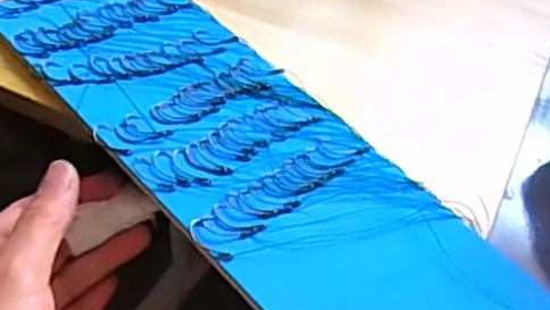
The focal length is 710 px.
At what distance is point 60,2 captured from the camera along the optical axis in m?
0.409

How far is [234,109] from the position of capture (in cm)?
36.1

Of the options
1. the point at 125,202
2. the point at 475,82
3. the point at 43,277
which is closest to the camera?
the point at 43,277

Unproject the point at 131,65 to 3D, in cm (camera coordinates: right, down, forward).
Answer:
(-7.6, -4.7, 37.8)

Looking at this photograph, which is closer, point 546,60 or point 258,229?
point 258,229

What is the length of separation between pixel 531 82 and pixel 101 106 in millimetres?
241

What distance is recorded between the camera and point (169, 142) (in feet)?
1.129

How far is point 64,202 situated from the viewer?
322 mm

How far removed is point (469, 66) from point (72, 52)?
227 mm

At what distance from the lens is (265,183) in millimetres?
331

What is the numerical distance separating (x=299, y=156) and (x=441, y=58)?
5.33 inches

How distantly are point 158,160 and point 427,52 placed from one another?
0.186 m

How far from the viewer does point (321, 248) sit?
0.310 m

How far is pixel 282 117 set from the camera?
359mm

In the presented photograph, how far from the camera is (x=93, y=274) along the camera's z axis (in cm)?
37.3

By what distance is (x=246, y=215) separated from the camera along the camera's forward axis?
0.319m

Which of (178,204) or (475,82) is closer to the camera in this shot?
(178,204)

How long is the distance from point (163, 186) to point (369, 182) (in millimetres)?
96

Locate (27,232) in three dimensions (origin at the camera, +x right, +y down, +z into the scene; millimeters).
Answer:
(-103, 32, 306)

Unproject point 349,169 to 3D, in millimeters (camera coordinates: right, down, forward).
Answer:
(35, 7, 337)

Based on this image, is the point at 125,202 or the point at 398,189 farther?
the point at 125,202

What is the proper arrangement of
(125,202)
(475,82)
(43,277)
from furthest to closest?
(475,82)
(125,202)
(43,277)

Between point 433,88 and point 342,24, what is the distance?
2.84 inches
